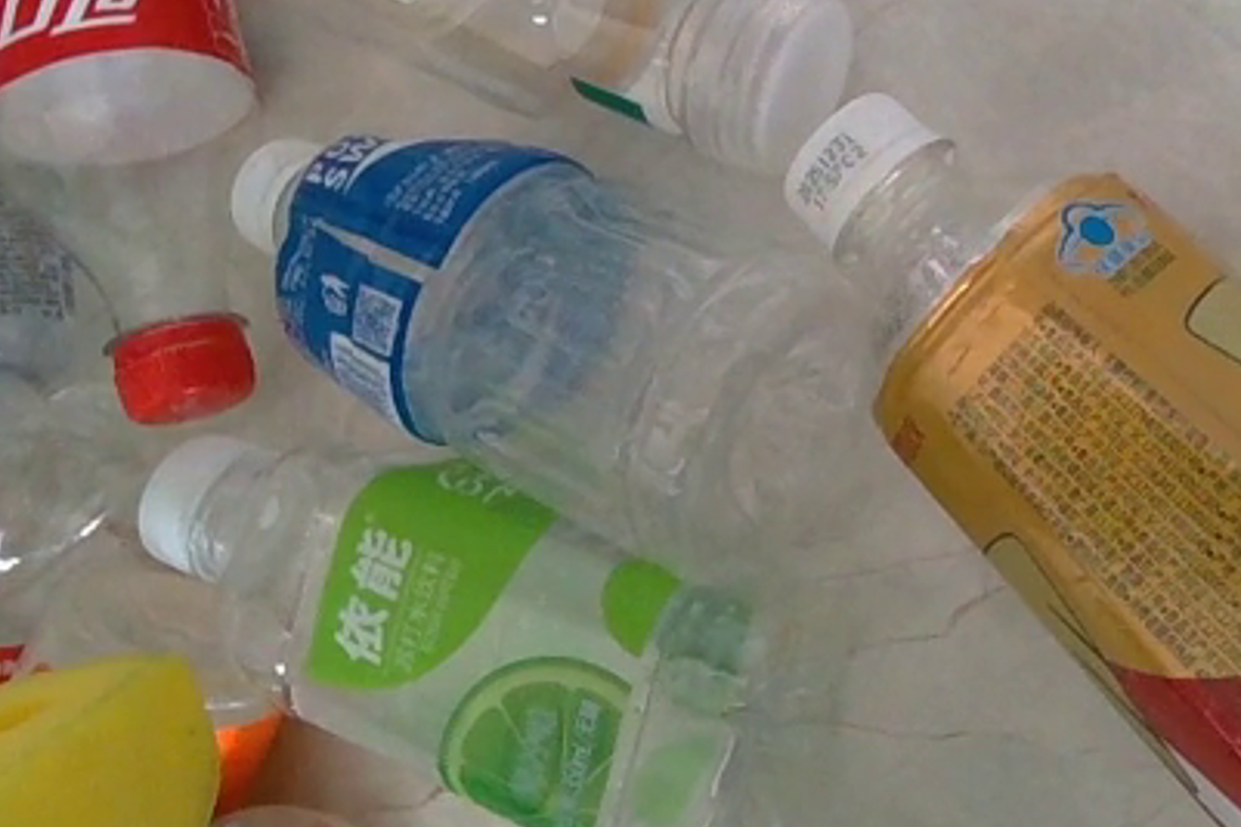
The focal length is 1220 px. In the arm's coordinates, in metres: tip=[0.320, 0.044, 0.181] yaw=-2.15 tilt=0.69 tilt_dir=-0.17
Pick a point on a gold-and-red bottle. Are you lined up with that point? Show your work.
Gold-and-red bottle: at (1180, 497)
Where the gripper would land if it went straight down: (1025, 570)
Offset right in the image ~ 0.025 m
Offset up in the image ~ 0.013 m
Image right, in the arm's axes = (cos(yaw), sin(yaw)) = (cos(-2.15), sin(-2.15)) = (-0.547, -0.837)
Image up, in the arm's axes = (-sin(yaw), cos(yaw)) = (0.837, -0.547)
Move = offset right * image right + offset up * image up = 0.025 * (-0.547, -0.837) + 0.013 * (0.837, -0.547) = (-0.003, -0.028) m
Goal = tip + move = (0.320, 0.044) + (-0.003, -0.028) = (0.317, 0.016) m
Length of the move = sqrt((-0.003)**2 + (-0.028)**2) = 0.028 m
Lined up (within 0.02 m)? 0.028 >= 0.02, so no
